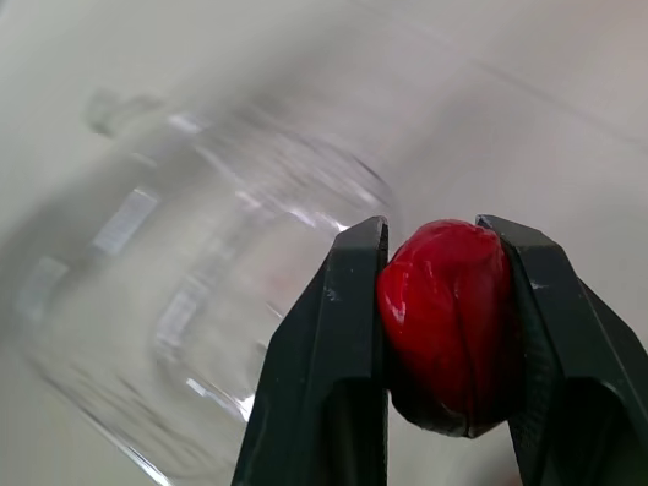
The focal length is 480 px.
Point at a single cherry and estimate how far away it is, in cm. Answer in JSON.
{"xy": [444, 321], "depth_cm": 6.3}
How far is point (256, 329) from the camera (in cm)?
27.9
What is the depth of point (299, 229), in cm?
30.6
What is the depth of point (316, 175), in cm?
32.0
